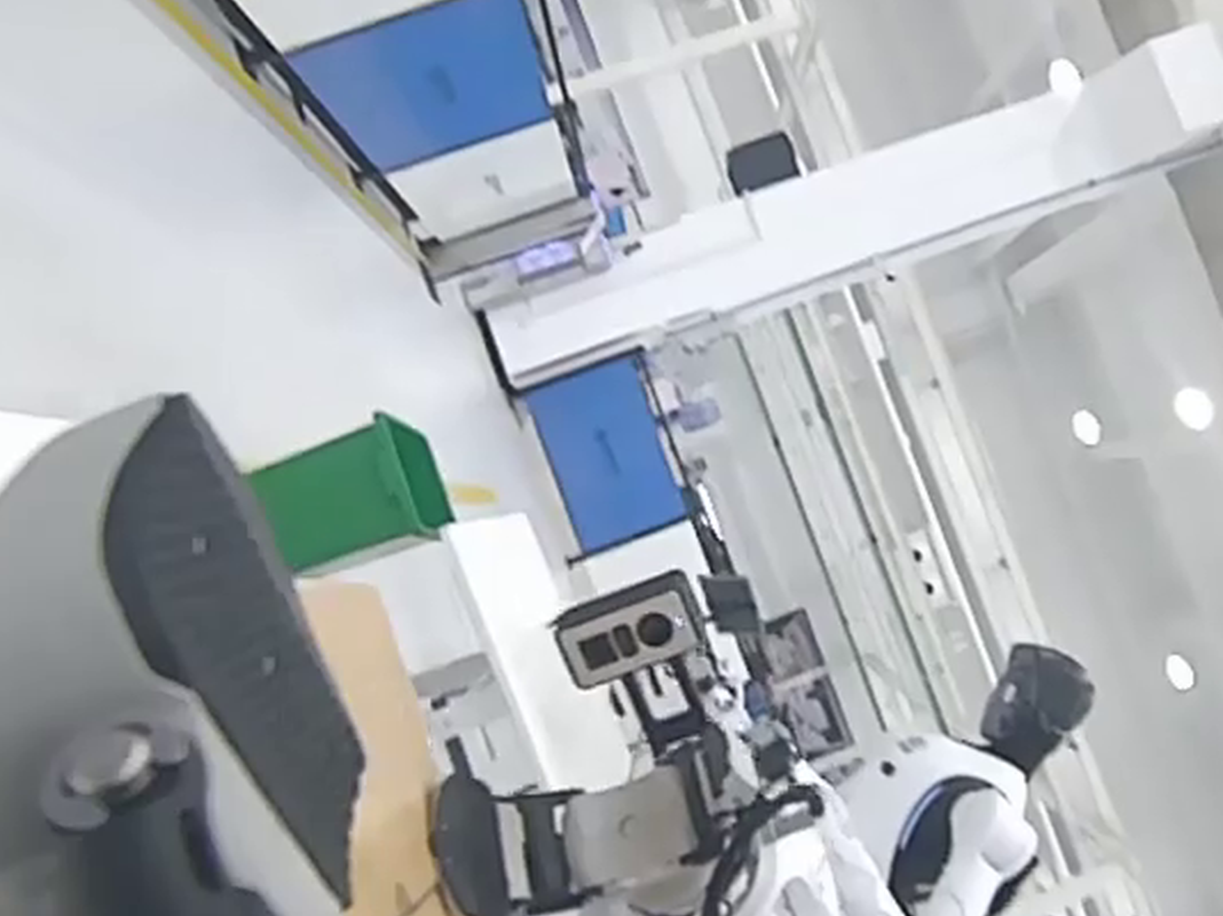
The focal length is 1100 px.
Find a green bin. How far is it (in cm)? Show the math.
Position in the image: (369, 491)
Opposite edges: (329, 443), (377, 552)
Apparent span = √((377 − 329)² + (552 − 443)²) = 119 px
Actual span ≈ 23.0 cm
Distance = focal length × actual span / apparent span = 1100 × 23.0 / 119 = 212.6 cm
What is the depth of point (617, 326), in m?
6.387
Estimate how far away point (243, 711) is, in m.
0.085
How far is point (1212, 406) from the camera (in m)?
6.077
